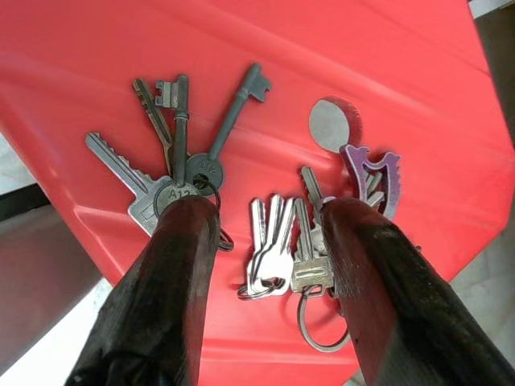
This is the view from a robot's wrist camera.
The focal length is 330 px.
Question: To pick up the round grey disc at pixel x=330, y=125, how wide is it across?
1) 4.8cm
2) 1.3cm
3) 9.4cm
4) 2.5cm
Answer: 4

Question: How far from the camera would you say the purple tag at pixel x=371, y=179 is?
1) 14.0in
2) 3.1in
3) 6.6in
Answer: 3

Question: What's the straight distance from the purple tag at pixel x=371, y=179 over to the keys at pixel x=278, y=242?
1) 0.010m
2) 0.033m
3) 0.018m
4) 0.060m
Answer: 4

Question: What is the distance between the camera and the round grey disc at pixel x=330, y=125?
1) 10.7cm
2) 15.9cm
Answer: 2

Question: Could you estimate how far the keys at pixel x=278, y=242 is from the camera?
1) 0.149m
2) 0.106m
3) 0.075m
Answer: 1

